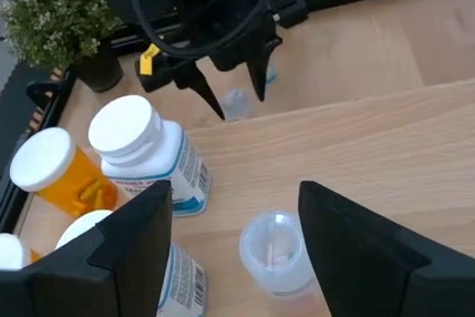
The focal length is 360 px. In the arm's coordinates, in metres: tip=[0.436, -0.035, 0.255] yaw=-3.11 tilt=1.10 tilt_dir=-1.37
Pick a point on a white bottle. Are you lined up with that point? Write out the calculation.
White bottle: pixel (140, 142)
Spot straight below the gripper: (267, 270)
Gap right in the image ≈ -0.056 m
Gap up in the image ≈ 0.067 m
Image right, in the arm's axes = (cos(yaw), sin(yaw)) = (cos(-3.11), sin(-3.11)) = (-1.000, -0.032)
Image up, in the arm's axes = (-sin(yaw), cos(yaw)) = (0.032, -1.000)
Move = gap right × image right + gap up × image up = -0.056 × (-1.000, -0.032) + 0.067 × (0.032, -1.000) = (0.058, -0.065) m
Target = tip + move = (0.436, -0.035) + (0.058, -0.065) = (0.494, -0.100) m
Length of the move = √(0.058² + (-0.065)²) = 0.087 m
Lined up (within 0.02 m)? 0.087 ≥ 0.02, so no
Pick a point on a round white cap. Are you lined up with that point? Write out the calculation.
Round white cap: pixel (41, 160)
Spot straight below the gripper: (267, 270)
Gap right in the image ≈ -0.134 m
Gap up in the image ≈ 0.084 m
Image right, in the arm's axes = (cos(yaw), sin(yaw)) = (cos(-3.11), sin(-3.11)) = (-1.000, -0.032)
Image up, in the arm's axes = (-sin(yaw), cos(yaw)) = (0.032, -1.000)
Move = gap right × image right + gap up × image up = -0.134 × (-1.000, -0.032) + 0.084 × (0.032, -1.000) = (0.137, -0.080) m
Target = tip + move = (0.436, -0.035) + (0.137, -0.080) = (0.573, -0.115) m
Length of the move = √(0.137² + (-0.080)²) = 0.159 m
Lined up (within 0.02 m)? 0.159 ≥ 0.02, so no
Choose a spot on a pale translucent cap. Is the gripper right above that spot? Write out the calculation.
Pale translucent cap: pixel (0, 253)
Spot straight below the gripper: (267, 270)
Gap right in the image ≈ -0.143 m
Gap up in the image ≈ 0.025 m
Image right, in the arm's axes = (cos(yaw), sin(yaw)) = (cos(-3.11), sin(-3.11)) = (-1.000, -0.032)
Image up, in the arm's axes = (-sin(yaw), cos(yaw)) = (0.032, -1.000)
Move = gap right × image right + gap up × image up = -0.143 × (-1.000, -0.032) + 0.025 × (0.032, -1.000) = (0.144, -0.020) m
Target = tip + move = (0.436, -0.035) + (0.144, -0.020) = (0.580, -0.055) m
Length of the move = √(0.144² + (-0.020)²) = 0.145 m
Lined up (within 0.02 m)? 0.145 ≥ 0.02, so no
